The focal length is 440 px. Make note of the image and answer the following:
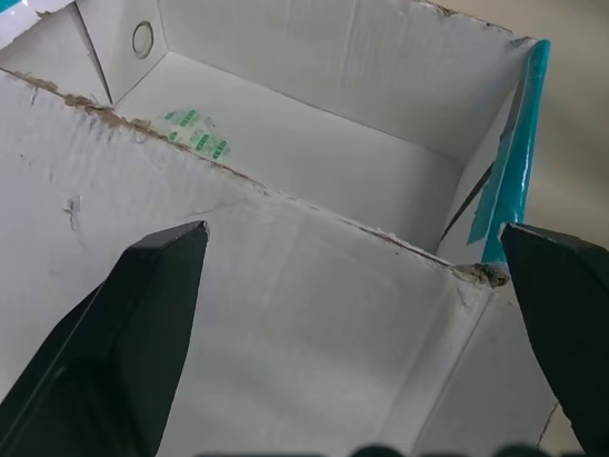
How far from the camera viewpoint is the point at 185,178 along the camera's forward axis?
0.129 metres

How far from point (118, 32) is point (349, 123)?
140 mm

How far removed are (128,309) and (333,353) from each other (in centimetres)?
7.4

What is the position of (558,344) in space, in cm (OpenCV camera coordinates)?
(4.7, 2.2, 8.0)

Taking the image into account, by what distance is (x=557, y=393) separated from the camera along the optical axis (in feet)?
0.259

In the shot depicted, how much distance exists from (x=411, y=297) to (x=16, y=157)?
0.130 metres

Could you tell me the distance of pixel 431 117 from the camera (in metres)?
0.247

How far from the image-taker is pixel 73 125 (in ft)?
0.439

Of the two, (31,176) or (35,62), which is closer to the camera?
(31,176)

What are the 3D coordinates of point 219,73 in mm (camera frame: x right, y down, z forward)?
(-54, -99, 279)

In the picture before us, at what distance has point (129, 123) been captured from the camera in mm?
132

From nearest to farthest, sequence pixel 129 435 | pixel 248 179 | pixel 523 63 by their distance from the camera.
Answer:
1. pixel 129 435
2. pixel 248 179
3. pixel 523 63

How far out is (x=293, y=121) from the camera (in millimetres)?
264

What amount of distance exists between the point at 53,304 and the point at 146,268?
93mm

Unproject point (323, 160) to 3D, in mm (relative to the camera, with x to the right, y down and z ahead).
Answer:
(11, -39, 251)

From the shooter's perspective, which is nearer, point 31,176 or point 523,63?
point 31,176

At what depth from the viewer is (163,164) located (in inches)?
5.11

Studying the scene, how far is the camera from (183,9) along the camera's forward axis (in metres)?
0.254

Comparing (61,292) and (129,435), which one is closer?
(129,435)

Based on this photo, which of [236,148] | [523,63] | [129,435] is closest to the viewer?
[129,435]

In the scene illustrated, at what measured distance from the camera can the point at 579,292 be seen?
0.242 feet

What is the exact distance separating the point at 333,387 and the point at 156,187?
79mm

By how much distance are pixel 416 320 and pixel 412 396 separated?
0.87 inches
